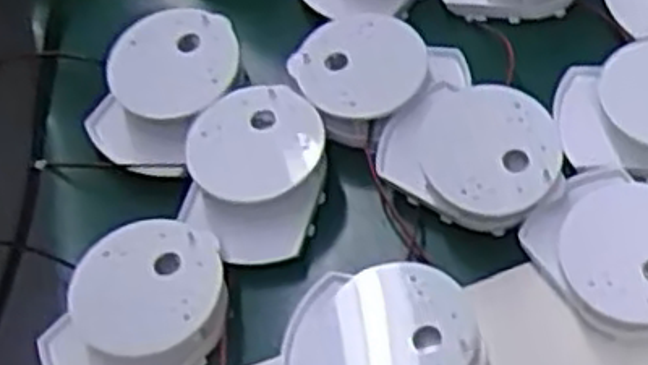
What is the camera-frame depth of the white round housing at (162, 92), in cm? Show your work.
Edges: (204, 9), (117, 164)
Real span across the view ~ 8.8 cm
Apparent span = sqrt((204 - 117)**2 + (164 - 9)**2) = 178 px
Focal length ~ 990 px
Depth = focal length * real span / apparent span = 990 * 8.8 / 178 = 48.9 cm
